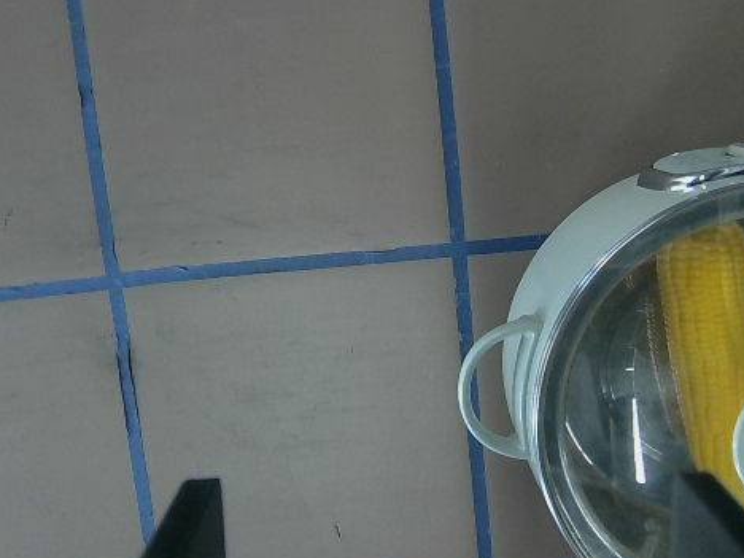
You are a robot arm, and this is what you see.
Is the corn positioned to the left or right of the gripper in this frame? Tell me briefly.
Confirmed: right.
Along the tool's pointing axis, how far past the tip is the corn? I need it in m. Tell me briefly.
0.23 m along the approach axis.
